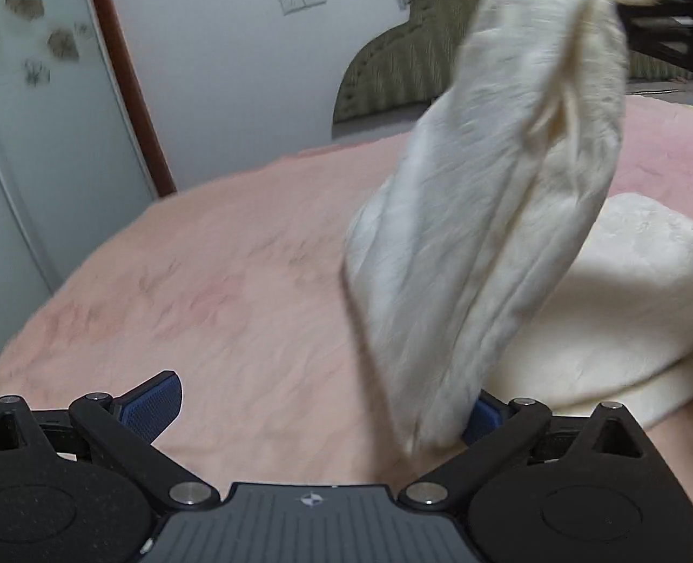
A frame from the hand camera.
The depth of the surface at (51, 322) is 35.6 centimetres.
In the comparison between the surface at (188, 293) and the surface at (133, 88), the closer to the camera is the surface at (188, 293).
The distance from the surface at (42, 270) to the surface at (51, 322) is 60.7 centimetres.
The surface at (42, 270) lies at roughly 78.7 centimetres from the camera.
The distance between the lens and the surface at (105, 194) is 115.0 centimetres.
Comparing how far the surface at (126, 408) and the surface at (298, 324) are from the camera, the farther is the surface at (298, 324).
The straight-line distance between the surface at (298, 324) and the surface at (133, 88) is 157.1 centimetres.
